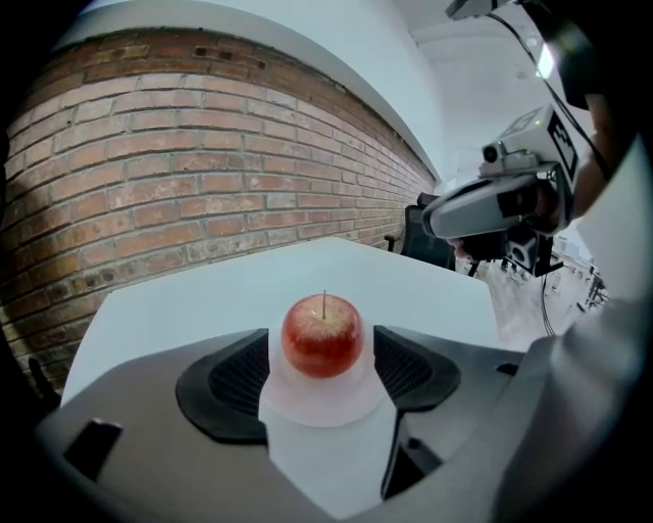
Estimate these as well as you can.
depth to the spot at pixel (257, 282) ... 30.9 centimetres
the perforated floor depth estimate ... Not found
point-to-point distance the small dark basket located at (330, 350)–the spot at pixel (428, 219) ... Small dark basket not visible
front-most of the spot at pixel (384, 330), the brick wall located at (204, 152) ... The spot at pixel (384, 330)
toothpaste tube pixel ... No toothpaste tube in view
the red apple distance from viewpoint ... 10.9 centimetres
